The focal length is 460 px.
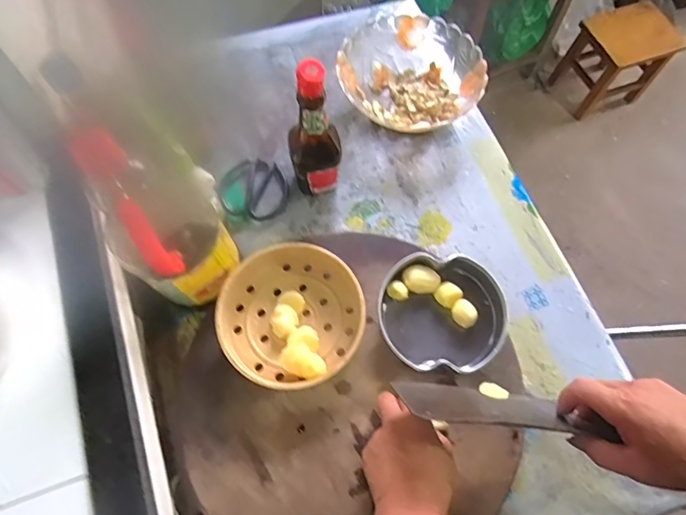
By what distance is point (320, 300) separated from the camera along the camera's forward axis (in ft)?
1.820

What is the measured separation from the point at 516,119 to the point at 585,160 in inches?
14.76

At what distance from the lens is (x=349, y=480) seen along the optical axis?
485 millimetres

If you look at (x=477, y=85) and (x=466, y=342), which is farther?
(x=477, y=85)

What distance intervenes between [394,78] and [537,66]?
119.3 centimetres

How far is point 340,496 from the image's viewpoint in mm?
480

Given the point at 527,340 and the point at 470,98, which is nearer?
the point at 527,340

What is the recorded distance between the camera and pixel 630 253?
151.6 cm

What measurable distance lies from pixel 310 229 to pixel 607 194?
1368 millimetres

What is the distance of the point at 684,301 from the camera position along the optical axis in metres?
1.439

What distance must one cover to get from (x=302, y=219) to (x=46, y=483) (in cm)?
40.7

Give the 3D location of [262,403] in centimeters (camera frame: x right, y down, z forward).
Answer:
(-8.8, 16.0, 51.0)

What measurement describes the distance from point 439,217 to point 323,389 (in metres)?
0.295

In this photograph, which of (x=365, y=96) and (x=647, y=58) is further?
(x=647, y=58)

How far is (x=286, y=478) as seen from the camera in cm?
48.9

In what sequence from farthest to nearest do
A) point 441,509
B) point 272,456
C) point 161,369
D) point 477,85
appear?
point 477,85, point 161,369, point 272,456, point 441,509

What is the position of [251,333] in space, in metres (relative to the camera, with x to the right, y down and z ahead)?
(-0.107, 0.088, 0.542)

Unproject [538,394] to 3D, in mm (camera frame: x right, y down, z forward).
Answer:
(240, 168, 567)

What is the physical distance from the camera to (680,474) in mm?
351

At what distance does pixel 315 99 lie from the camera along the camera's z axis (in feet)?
1.671

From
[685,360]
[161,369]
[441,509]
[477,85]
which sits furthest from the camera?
[685,360]

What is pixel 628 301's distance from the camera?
4.780ft

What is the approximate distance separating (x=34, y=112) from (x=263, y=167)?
30.3 centimetres
